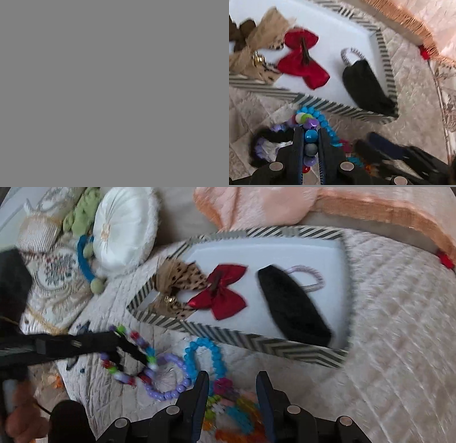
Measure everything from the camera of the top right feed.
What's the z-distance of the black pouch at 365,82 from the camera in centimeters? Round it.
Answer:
around 27 centimetres
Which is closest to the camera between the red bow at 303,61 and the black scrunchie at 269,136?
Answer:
the black scrunchie
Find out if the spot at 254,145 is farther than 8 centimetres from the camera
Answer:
yes
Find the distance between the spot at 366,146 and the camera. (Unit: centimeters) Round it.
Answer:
around 20 centimetres
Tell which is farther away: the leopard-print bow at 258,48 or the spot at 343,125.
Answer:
the spot at 343,125
